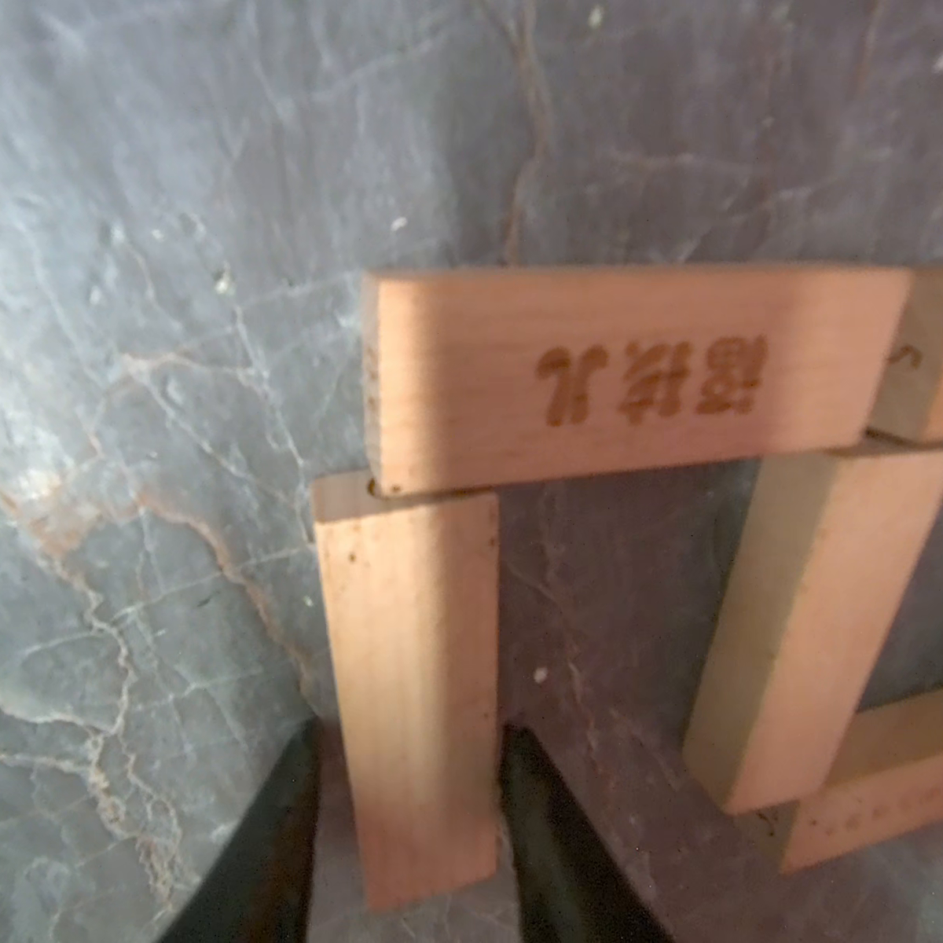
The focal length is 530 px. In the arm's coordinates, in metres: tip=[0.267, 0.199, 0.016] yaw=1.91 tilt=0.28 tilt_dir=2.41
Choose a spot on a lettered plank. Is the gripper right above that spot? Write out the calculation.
Lettered plank: at (621, 383)
Where the gripper would land: (408, 763)
Offset right in the picture ≈ 0.026 m
Offset up in the picture ≈ 0.065 m
Picture right, in the arm's axes = (cos(yaw), sin(yaw)) = (cos(1.91), sin(1.91)) = (-0.333, 0.943)
Picture up, in the arm's axes = (-sin(yaw), cos(yaw)) = (-0.943, -0.333)
Move = offset right * picture right + offset up * picture up = 0.026 * (-0.333, 0.943) + 0.065 * (-0.943, -0.333) = (-0.070, 0.003) m
New position = tip + move = (0.267, 0.199) + (-0.070, 0.003) = (0.197, 0.202) m
Length of the move = sqrt((-0.070)^2 + 0.003^2) = 0.070 m
Lined up (within 0.02 m)? 0.070 >= 0.02, so no
